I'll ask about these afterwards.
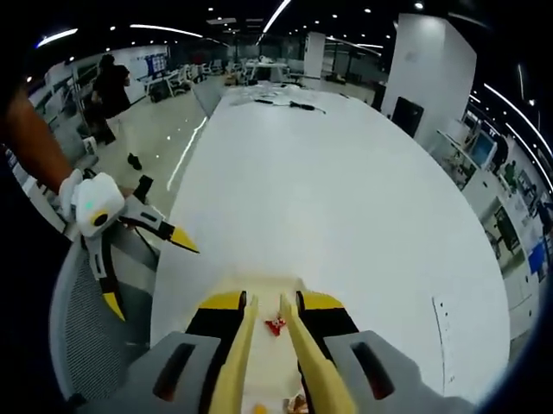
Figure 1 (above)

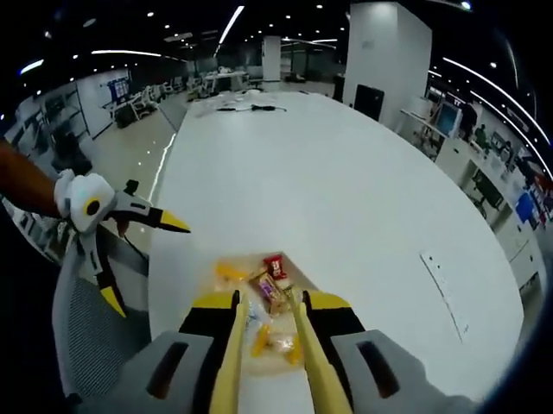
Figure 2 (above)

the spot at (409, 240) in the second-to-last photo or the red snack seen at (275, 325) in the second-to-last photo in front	The red snack seen at (275, 325) in the second-to-last photo
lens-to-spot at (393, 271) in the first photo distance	31.1 cm
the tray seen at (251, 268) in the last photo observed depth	30.0 cm
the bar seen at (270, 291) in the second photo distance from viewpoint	25.7 cm
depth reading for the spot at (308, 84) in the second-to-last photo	415.6 cm
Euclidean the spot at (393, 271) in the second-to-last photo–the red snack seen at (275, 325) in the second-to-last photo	26.8 cm
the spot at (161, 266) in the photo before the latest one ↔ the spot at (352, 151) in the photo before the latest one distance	68.6 cm
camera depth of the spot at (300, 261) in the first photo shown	32.8 cm
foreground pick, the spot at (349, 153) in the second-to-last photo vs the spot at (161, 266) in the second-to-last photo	The spot at (161, 266) in the second-to-last photo
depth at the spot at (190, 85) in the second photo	461.3 cm
